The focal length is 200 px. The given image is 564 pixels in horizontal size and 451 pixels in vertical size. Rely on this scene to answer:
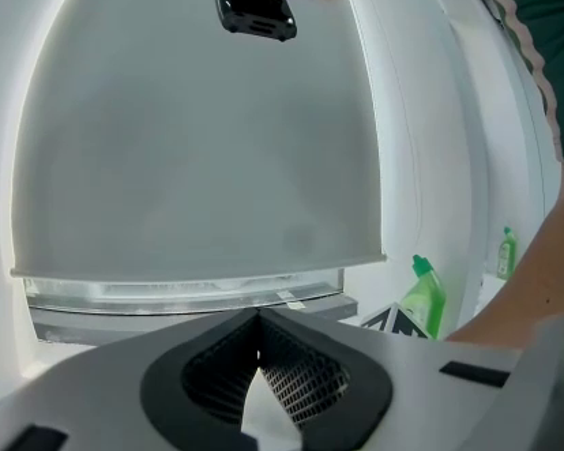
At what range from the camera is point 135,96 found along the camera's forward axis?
256 millimetres

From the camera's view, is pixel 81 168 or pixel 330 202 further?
pixel 330 202

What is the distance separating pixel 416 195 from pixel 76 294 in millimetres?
903

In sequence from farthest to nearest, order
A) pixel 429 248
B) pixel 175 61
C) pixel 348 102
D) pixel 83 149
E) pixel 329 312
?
pixel 329 312 > pixel 348 102 > pixel 429 248 > pixel 175 61 > pixel 83 149

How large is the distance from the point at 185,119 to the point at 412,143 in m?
0.43

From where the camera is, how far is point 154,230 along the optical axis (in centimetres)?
29.3

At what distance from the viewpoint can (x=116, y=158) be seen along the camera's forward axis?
258mm

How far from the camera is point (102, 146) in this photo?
0.25m

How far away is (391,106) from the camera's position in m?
0.39

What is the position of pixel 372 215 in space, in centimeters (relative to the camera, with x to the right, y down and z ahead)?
(19.9, -1.9, 44.1)

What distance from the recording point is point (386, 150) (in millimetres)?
422

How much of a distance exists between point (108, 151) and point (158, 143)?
8.8cm

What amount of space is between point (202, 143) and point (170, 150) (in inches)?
2.09

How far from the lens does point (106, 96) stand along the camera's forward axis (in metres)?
0.24

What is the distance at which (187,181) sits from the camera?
11.99 inches

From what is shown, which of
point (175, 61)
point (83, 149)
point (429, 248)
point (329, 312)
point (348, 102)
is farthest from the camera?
point (329, 312)

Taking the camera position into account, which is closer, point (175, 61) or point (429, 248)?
point (175, 61)

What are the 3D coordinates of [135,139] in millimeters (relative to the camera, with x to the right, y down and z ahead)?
(-235, -138, 266)

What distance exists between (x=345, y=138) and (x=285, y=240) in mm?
244

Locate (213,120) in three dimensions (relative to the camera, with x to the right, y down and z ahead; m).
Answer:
(-0.114, -0.178, 0.309)

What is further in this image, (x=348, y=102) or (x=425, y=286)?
(x=348, y=102)

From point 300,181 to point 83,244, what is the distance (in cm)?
39.5

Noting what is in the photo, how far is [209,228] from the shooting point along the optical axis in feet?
1.06
